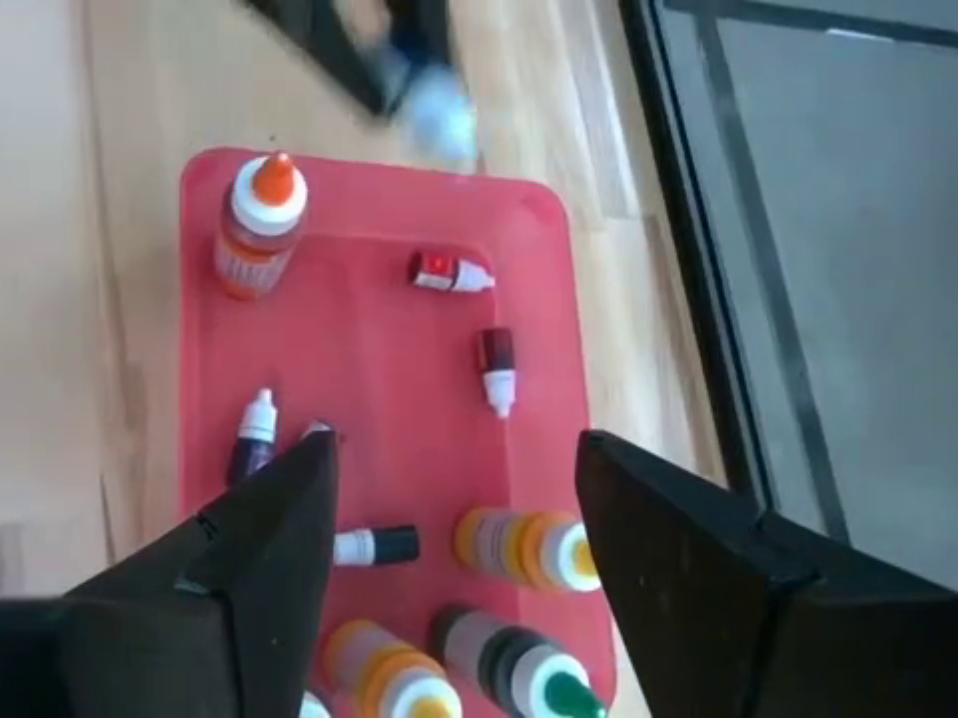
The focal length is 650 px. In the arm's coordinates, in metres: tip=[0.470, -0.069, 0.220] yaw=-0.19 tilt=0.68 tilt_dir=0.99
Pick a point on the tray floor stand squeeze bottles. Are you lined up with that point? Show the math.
Tray floor stand squeeze bottles: pixel (264, 216)
Where the gripper would land, going straight down: (297, 510)
Gap right in the image ~ -0.030 m
Gap up in the image ~ 0.105 m
Image right, in the arm's axes = (cos(yaw), sin(yaw)) = (cos(-0.19), sin(-0.19)) = (0.982, -0.189)
Image up, in the arm's axes = (-sin(yaw), cos(yaw)) = (0.189, 0.982)
Move = gap right * image right + gap up * image up = -0.030 * (0.982, -0.189) + 0.105 * (0.189, 0.982) = (-0.010, 0.109) m
New position = tip + move = (0.470, -0.069) + (-0.010, 0.109) = (0.460, 0.040) m
Distance to move = sqrt((-0.010)**2 + 0.109**2) = 0.109 m
Lined up (within 0.02 m)? 0.109 >= 0.02, so no
